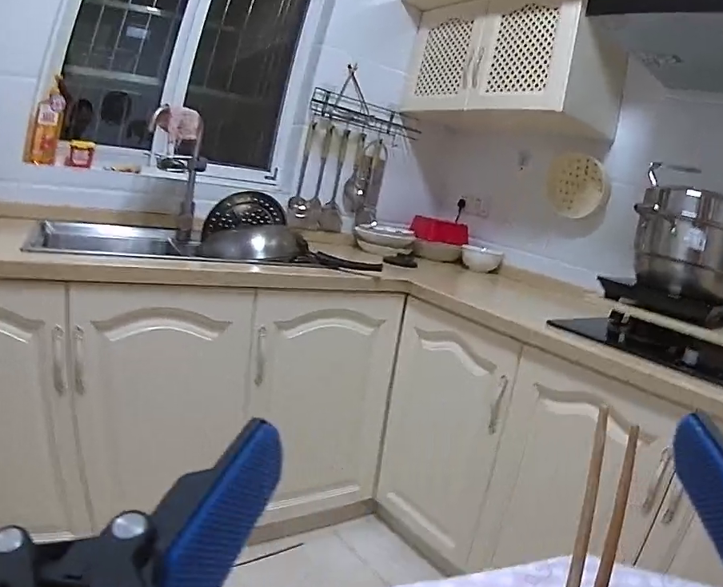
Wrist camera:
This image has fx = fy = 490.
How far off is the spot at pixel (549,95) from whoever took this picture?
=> I'd say 122.9 cm.
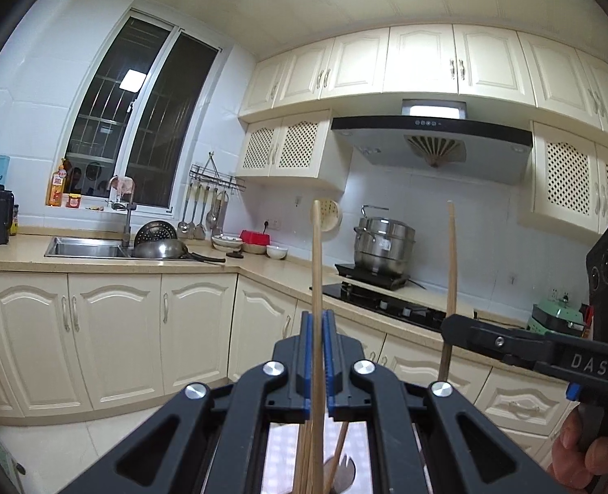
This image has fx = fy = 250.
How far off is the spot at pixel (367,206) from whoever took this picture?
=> I'd say 114.8 cm.
